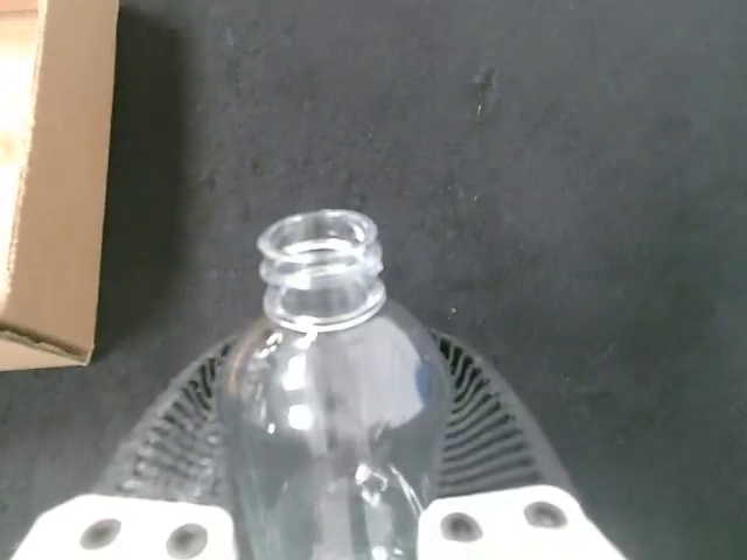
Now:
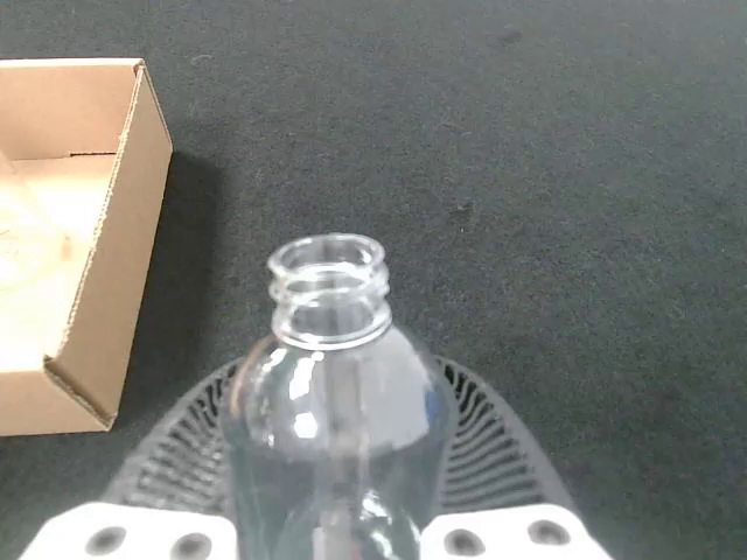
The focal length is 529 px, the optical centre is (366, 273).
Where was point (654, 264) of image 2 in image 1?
[706, 154]
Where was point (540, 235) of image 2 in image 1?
[574, 116]
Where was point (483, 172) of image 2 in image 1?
[510, 28]
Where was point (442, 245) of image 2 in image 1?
[454, 132]
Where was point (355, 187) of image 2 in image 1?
[349, 52]
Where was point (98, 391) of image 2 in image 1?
[65, 331]
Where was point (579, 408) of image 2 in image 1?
[597, 330]
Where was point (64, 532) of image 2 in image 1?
on the gripper
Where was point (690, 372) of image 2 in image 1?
[727, 288]
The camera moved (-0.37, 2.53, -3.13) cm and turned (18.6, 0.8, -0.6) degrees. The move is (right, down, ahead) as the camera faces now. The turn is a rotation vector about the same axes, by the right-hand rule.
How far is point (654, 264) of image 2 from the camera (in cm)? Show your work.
In image 1: (706, 154)
Lens distortion: small
With the camera's turn undone = (706, 154) rotated by (-18.6, -0.8, 0.6) degrees = (690, 332)
Disparity in y = 332 - 264 = 68 px
Pixels from centre = 332 - 273 = 59 px
Depth = (focal length * move down - pixels from centre * move ahead) / disparity = (529 * 2.53 - 59 * (-3.13)) / 68 = (1338.37 - (-184.67)) / 68 = 1523.04 / 68 = 22.4 cm
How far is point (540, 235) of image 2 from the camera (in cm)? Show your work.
In image 1: (574, 116)
Lens distortion: small
With the camera's turn undone = (574, 116) rotated by (-18.6, -0.8, 0.6) degrees = (558, 294)
Disparity in y = 294 - 235 = 59 px
Pixels from centre = 294 - 273 = 21 px
Depth = (focal length * move down - pixels from centre * move ahead) / disparity = (529 * 2.53 - 21 * (-3.13)) / 59 = (1338.37 - (-65.73)) / 59 = 1404.1 / 59 = 23.8 cm
